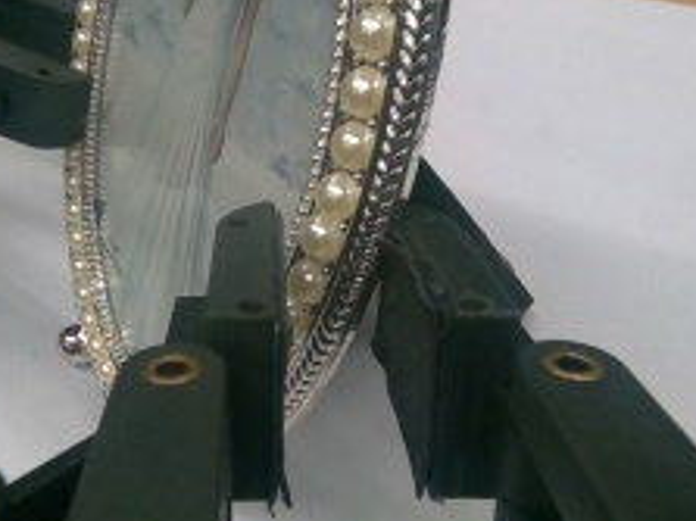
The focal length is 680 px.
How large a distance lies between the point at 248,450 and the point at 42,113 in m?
0.122

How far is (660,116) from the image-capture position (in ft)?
0.951

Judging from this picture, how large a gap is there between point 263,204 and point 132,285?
7.8 cm

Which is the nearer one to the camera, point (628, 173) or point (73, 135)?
point (73, 135)

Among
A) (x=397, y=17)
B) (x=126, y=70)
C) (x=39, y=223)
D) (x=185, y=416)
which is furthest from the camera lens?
(x=39, y=223)

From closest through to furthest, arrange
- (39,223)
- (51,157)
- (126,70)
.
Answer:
1. (126,70)
2. (39,223)
3. (51,157)

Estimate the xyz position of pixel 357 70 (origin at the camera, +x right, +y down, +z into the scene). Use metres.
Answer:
(0.001, -0.025, 0.089)

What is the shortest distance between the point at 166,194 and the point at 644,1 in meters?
0.310

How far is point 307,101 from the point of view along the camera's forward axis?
0.113 metres

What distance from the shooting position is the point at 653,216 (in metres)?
0.247

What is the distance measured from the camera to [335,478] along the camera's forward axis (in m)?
0.177

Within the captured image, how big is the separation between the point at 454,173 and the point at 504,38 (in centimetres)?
11.4

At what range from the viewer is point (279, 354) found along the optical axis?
0.248ft

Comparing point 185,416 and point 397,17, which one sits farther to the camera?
point 397,17

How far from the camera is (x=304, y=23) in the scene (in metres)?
0.110

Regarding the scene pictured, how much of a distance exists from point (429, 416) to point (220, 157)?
0.266ft

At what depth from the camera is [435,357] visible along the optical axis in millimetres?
78

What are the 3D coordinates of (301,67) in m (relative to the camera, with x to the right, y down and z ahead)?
(-0.008, -0.033, 0.113)

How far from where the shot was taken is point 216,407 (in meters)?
0.064

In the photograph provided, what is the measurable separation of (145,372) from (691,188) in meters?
0.241

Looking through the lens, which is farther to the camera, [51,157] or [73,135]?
[51,157]

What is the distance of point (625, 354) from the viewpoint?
20.5 cm

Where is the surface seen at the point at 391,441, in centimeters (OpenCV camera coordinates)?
(1.1, 4.7, 18.4)
